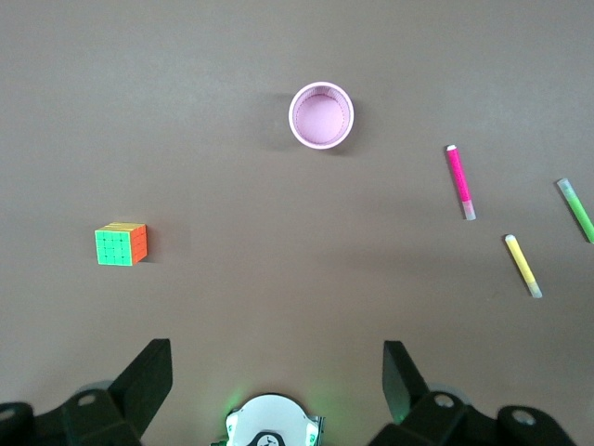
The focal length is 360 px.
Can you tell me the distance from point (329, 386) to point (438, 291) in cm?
28.5

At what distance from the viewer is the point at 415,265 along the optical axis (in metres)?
0.646

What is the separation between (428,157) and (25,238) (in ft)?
2.450

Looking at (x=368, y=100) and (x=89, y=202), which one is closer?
(x=368, y=100)

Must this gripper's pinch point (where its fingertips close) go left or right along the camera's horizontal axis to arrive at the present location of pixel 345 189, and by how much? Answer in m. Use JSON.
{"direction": "right", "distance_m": 0.090}

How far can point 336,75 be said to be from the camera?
57.7 centimetres

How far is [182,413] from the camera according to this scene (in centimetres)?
74.8

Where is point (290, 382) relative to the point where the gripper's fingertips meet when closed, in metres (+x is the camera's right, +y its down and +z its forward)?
(-0.007, 0.248, 0.553)

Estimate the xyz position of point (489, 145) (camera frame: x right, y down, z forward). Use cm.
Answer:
(31.4, -13.5, 59.1)

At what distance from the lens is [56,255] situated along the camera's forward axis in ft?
2.215

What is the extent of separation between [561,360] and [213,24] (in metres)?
0.862

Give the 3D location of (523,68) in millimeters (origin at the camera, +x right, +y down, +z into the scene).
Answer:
(353, -250, 561)

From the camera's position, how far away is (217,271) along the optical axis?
0.667 metres

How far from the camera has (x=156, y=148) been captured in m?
0.618

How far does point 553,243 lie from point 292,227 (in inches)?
18.05

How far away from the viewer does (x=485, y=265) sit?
0.640 metres

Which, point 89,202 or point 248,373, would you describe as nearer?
point 89,202

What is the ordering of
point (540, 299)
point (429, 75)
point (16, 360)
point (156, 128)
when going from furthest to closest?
point (16, 360), point (540, 299), point (156, 128), point (429, 75)

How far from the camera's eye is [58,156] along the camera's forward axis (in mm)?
630

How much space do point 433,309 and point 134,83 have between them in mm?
659

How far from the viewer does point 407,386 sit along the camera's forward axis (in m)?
0.116

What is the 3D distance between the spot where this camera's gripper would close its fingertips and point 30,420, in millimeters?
92

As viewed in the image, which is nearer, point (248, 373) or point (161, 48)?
point (161, 48)

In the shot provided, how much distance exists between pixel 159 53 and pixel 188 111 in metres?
0.102

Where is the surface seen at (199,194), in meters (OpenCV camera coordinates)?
(-0.177, -0.057, 0.635)

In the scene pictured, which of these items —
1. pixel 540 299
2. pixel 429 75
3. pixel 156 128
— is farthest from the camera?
pixel 540 299

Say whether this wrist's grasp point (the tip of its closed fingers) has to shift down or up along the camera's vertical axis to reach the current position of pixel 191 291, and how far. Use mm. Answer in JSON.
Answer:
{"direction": "down", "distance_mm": 59}
